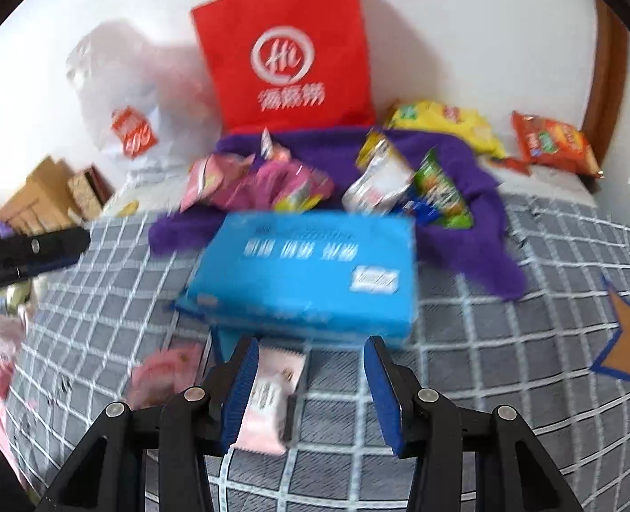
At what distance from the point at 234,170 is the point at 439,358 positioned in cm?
25.9

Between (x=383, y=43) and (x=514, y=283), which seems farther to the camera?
(x=383, y=43)

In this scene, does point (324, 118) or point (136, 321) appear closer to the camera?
point (136, 321)

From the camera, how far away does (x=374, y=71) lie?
38.4cm

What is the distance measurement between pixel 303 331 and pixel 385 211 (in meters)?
0.13

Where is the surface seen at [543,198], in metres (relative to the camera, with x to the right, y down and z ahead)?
(0.294, -0.079, 0.260)

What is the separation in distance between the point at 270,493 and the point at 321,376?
0.09 metres

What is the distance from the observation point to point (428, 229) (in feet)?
0.70

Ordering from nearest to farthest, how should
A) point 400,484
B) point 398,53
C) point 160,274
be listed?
point 400,484 → point 160,274 → point 398,53

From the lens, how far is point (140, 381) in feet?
0.55

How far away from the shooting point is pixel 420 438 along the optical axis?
60 millimetres

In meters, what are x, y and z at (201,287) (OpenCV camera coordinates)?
(-0.081, 0.022, 0.184)

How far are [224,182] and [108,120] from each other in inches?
13.01

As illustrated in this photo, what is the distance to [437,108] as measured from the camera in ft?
1.20

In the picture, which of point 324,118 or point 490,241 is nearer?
point 490,241

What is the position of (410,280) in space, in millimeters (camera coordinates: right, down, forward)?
(58, 14, 161)

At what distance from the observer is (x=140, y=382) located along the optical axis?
168mm

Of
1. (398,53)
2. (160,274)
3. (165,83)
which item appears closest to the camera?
(160,274)

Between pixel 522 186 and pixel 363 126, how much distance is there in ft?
0.79

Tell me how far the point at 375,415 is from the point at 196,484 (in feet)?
0.49

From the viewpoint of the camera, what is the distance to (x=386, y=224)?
0.19 metres

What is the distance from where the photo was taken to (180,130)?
37.4cm

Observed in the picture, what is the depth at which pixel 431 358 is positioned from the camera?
0.18 m
